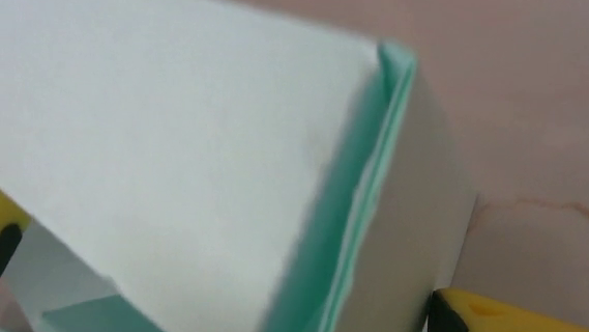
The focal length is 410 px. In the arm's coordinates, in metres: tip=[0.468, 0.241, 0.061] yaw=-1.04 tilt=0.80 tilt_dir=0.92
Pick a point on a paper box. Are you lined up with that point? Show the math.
Paper box: at (244, 165)
Spot straight below the gripper: (382, 296)
Offset right in the image ≈ 0.010 m, ignoring height (the point only appears left of the landing spot because of the viewpoint)
Offset up in the image ≈ 0.019 m
Image right, in the arm's axes = (cos(yaw), sin(yaw)) = (cos(-1.04), sin(-1.04)) = (0.506, -0.862)
Image up, in the arm's axes = (-sin(yaw), cos(yaw)) = (0.862, 0.506)
Move = offset right × image right + offset up × image up = 0.010 × (0.506, -0.862) + 0.019 × (0.862, 0.506) = (0.021, 0.001) m
New position = tip + move = (0.468, 0.241) + (0.021, 0.001) = (0.489, 0.242) m
Distance to move = √(0.021² + 0.001²) = 0.021 m
Lined up (within 0.02 m)? 0.021 ≥ 0.02, so no
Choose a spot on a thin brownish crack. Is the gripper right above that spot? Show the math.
Thin brownish crack: at (583, 210)
Spot straight below the gripper: (382, 296)
Offset right in the image ≈ 0.060 m
Offset up in the image ≈ 0.025 m
Image right, in the arm's axes = (cos(yaw), sin(yaw)) = (cos(-1.04), sin(-1.04)) = (0.506, -0.862)
Image up, in the arm's axes = (-sin(yaw), cos(yaw)) = (0.862, 0.506)
Move = offset right × image right + offset up × image up = 0.060 × (0.506, -0.862) + 0.025 × (0.862, 0.506) = (0.052, -0.039) m
New position = tip + move = (0.468, 0.241) + (0.052, -0.039) = (0.520, 0.202) m
Distance to move = √(0.052² + (-0.039)²) = 0.065 m
Lined up (within 0.02 m)? 0.065 ≥ 0.02, so no
